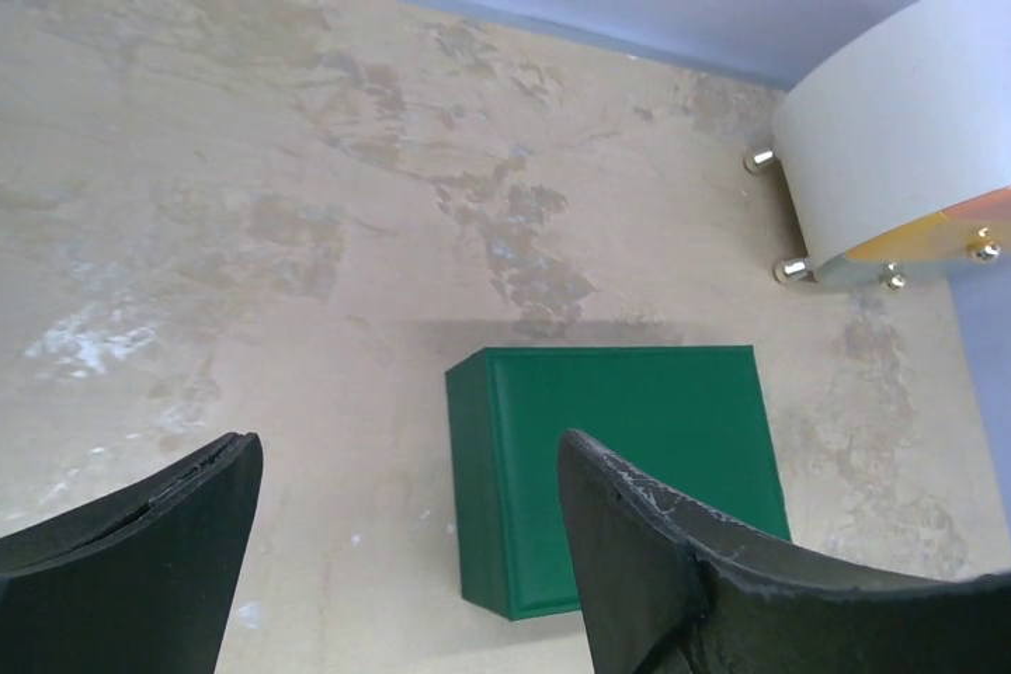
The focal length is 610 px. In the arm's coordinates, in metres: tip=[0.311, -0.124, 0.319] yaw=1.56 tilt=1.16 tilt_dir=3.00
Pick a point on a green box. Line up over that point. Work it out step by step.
Green box: at (667, 403)
Spot straight below the gripper: (298, 501)
Offset right in the picture: about 0.247 m
Offset up in the picture: about 0.069 m
Picture right, in the arm's axes = (cos(yaw), sin(yaw)) = (cos(1.56), sin(1.56)) = (0.011, 1.000)
Picture up, in the arm's axes = (-sin(yaw), cos(yaw)) = (-1.000, 0.011)
Move = offset right * picture right + offset up * picture up = 0.247 * (0.011, 1.000) + 0.069 * (-1.000, 0.011) = (-0.066, 0.248) m
Target = tip + move = (0.311, -0.124) + (-0.066, 0.248) = (0.245, 0.124) m
Distance to move = sqrt((-0.066)^2 + 0.248^2) = 0.257 m
Lined up to begin with (within 0.02 m)? 0.257 >= 0.02, so no
